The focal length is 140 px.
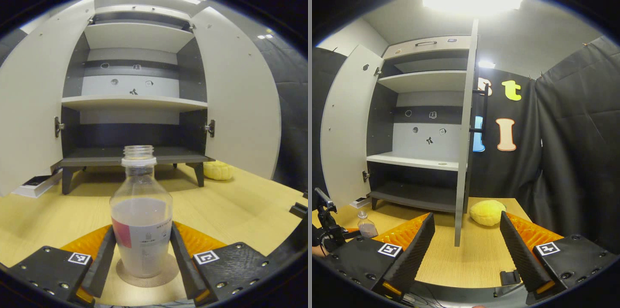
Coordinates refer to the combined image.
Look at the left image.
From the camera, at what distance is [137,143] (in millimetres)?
654

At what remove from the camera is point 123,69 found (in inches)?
23.42

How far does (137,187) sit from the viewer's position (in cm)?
11.3

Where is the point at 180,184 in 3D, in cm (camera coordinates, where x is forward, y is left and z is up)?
(52.1, -10.7, -13.8)

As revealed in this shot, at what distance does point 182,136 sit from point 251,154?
0.40 meters

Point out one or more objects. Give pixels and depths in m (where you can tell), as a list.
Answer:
- bottle [141,222]: 0.103 m
- table [35,218]: 0.228 m
- cabinet [134,102]: 0.415 m
- coaster [147,282]

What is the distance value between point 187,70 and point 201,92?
209 millimetres

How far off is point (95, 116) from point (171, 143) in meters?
0.40

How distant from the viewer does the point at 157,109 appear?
56.8 cm

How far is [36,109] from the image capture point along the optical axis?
0.656 feet

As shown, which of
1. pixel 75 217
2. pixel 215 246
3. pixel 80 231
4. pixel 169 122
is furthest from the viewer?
pixel 169 122

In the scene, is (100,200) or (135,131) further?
(135,131)

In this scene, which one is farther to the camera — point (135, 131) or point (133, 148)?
point (135, 131)

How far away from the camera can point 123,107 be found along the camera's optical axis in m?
0.51

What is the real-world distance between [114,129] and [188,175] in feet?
1.38

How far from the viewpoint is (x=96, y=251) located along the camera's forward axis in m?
0.08

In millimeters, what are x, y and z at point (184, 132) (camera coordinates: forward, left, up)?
(612, -144, 112)

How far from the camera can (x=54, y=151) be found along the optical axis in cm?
30.6
